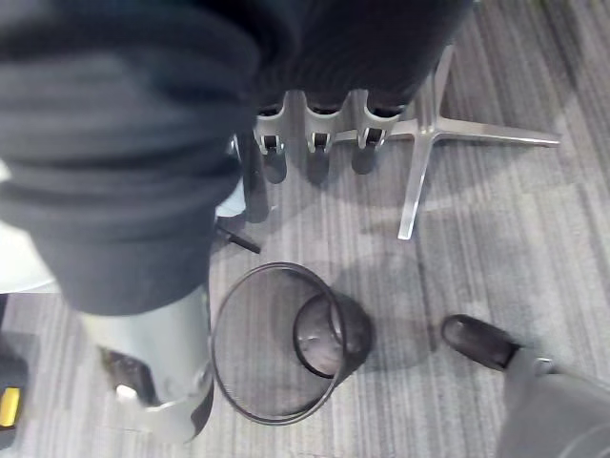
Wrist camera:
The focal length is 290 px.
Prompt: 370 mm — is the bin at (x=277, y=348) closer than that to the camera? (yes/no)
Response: No.

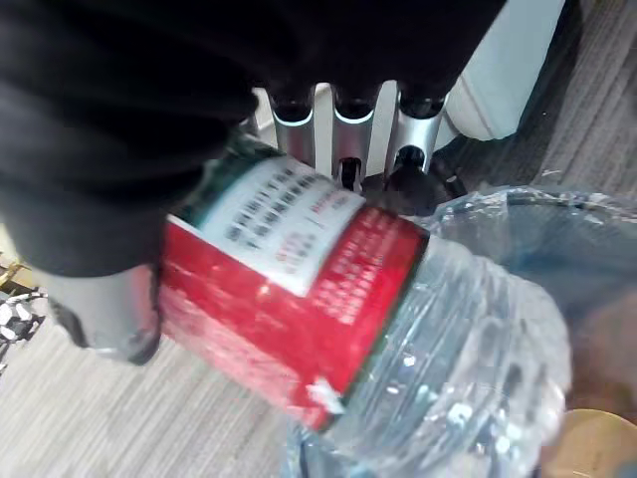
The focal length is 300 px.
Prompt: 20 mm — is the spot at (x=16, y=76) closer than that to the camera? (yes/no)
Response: No.

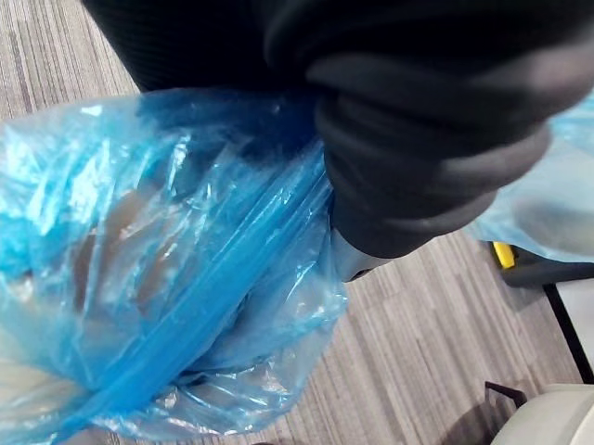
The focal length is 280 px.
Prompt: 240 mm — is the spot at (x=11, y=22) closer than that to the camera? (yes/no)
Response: No.

